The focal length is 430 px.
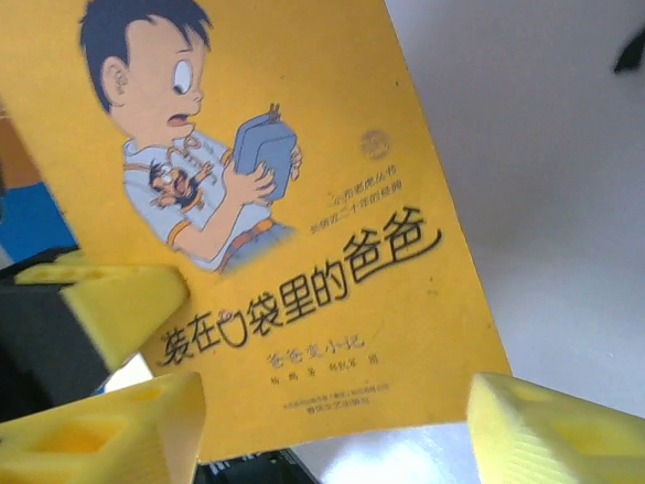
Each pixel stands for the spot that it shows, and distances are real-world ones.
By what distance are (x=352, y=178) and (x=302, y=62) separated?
3.9 centimetres

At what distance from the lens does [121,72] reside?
0.149m

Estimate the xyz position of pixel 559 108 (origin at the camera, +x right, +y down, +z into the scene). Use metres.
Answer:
(0.117, -0.066, 0.210)

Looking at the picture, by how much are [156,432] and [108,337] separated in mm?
96

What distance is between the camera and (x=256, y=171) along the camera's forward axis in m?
0.148

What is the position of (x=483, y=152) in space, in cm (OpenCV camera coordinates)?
(9.3, -5.1, 24.7)

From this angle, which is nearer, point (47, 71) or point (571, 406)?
point (571, 406)

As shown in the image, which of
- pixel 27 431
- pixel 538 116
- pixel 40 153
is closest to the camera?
pixel 27 431

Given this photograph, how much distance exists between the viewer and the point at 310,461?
42.0cm

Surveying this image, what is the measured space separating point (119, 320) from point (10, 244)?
48.4 centimetres

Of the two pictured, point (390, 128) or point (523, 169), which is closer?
point (390, 128)

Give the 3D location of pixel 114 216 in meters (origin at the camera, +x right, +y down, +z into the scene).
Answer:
(-0.081, -0.010, 0.170)

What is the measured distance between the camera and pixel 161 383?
85 mm

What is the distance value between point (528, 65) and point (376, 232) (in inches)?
5.86

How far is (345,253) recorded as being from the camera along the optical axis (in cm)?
14.8

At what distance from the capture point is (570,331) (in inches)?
8.32

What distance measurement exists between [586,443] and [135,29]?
0.166m

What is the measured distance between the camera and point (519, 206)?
23.0 centimetres

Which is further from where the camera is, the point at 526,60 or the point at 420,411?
the point at 526,60

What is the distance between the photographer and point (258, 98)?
14.1 cm

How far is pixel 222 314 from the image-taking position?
169mm

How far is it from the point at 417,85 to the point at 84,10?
0.662 feet

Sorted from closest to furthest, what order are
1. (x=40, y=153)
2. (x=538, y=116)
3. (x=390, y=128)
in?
(x=390, y=128) → (x=40, y=153) → (x=538, y=116)
